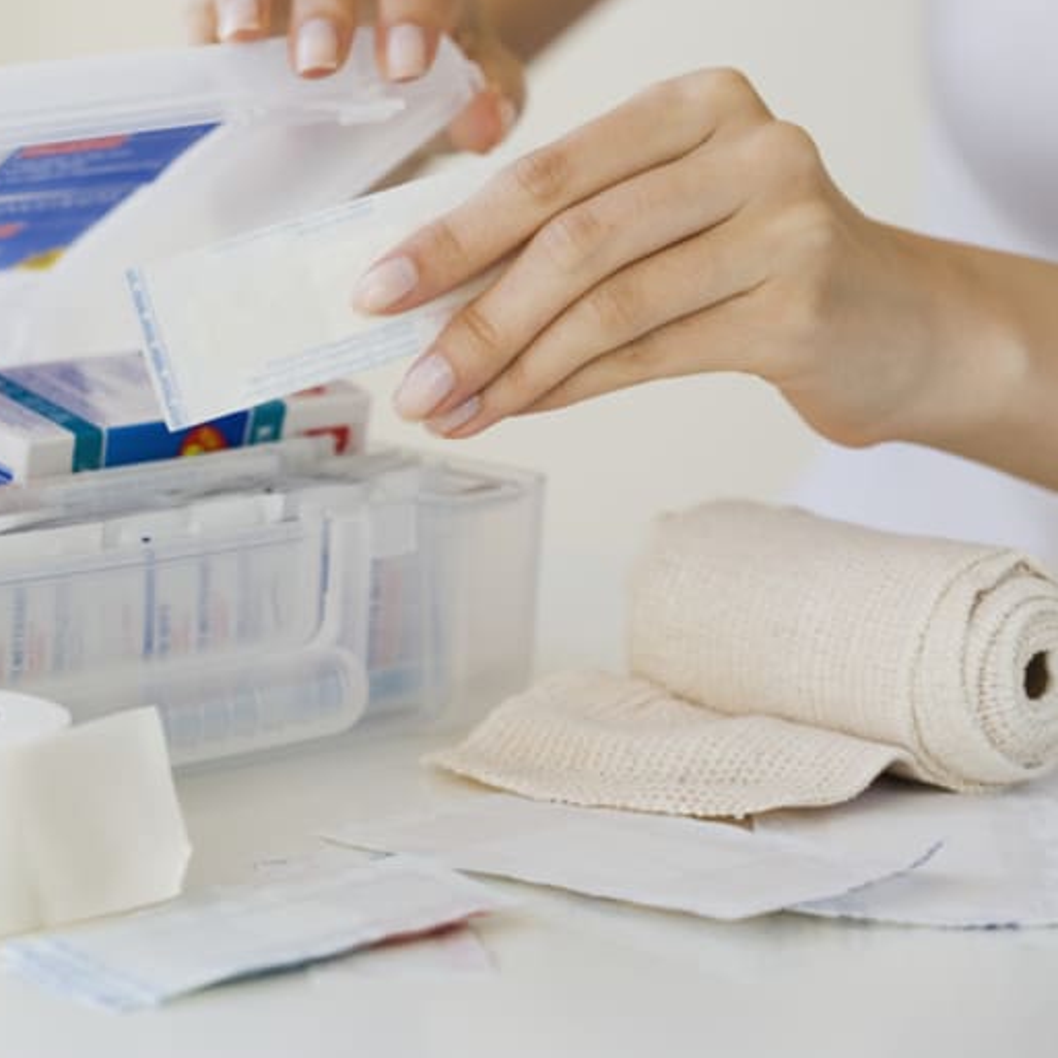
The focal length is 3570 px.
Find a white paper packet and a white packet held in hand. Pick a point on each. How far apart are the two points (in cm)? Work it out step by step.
White paper packet: pixel (638, 854), depth: about 68.3 cm
White packet held in hand: pixel (285, 304), depth: about 71.0 cm
Gap in the image plane: about 12.6 cm
Depth gap = 71.0 - 68.3 = 2.7 cm
Straight-line distance = sqrt(gap in the image plane^2 + depth gap^2) = sqrt(12.6^2 + 2.7^2) = 12.9 cm
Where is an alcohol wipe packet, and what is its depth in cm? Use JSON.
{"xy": [246, 933], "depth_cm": 63.5}
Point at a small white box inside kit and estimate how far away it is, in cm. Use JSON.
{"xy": [110, 419], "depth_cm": 76.3}
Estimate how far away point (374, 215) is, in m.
0.720
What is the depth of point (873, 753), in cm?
72.0
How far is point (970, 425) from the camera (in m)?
0.799
